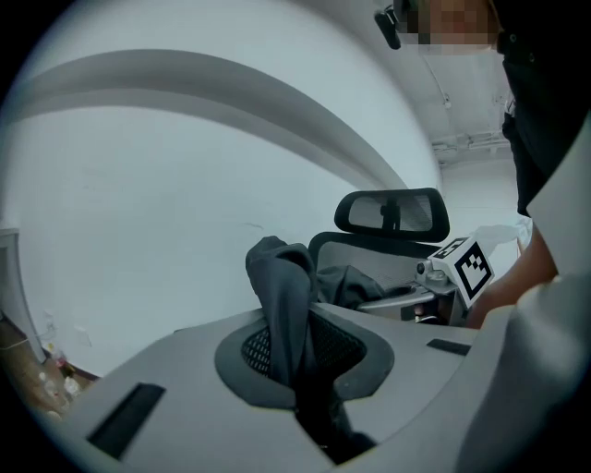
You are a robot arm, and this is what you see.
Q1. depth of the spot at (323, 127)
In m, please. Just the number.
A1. 0.51

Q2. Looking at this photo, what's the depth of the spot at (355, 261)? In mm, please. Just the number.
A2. 429

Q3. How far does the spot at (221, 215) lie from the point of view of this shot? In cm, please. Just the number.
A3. 42

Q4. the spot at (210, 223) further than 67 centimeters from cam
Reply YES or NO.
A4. NO

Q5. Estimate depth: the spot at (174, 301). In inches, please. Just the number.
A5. 14

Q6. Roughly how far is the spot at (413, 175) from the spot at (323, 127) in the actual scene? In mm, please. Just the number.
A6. 926

